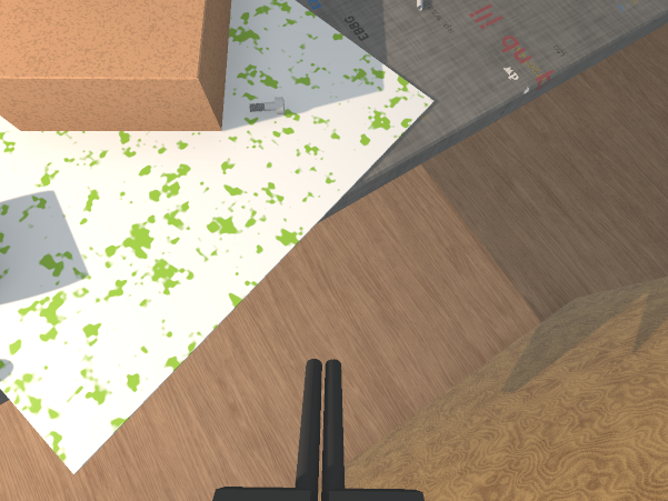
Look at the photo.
Guess how far the box at (106, 53) is from the lens. Answer: 21.3 centimetres
How much further from the lens than the spot at (299, 116) is the spot at (584, 493)? Answer: 8.0 centimetres
For the spot at (636, 446) and the bolt at (269, 106), which is farther from the camera? Answer: The spot at (636, 446)
The spot at (577, 312) — depth? Answer: 86.4 centimetres
Guess how far the spot at (25, 383) is from the lens. Answer: 21.1 centimetres
Camera-to-spot at (261, 414) range? Answer: 89.6 centimetres
Range to the spot at (648, 78)? Answer: 120.9 centimetres
